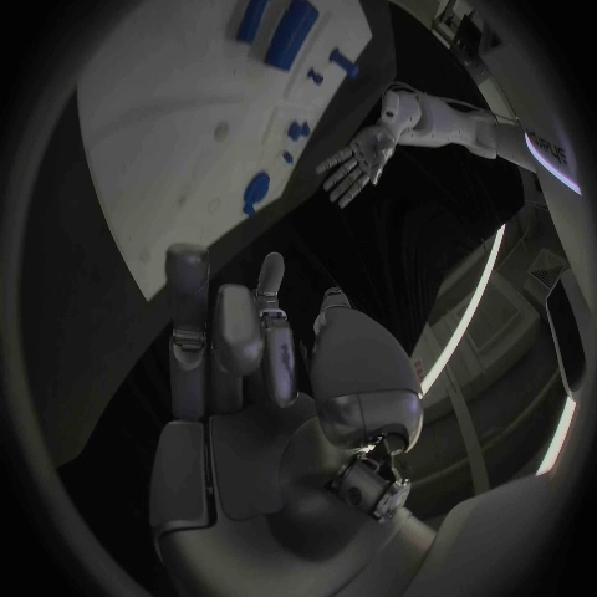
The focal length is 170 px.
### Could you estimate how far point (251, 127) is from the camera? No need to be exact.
Looks like 0.17 meters.

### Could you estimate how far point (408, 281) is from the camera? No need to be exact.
Looks like 1.07 meters.

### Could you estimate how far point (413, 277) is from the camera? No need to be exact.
Looks like 1.07 meters.

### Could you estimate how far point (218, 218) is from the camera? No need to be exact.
Looks like 0.28 meters.

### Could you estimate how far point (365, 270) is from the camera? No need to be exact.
Looks like 1.06 meters.

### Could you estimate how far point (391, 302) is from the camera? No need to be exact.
Looks like 1.09 meters.

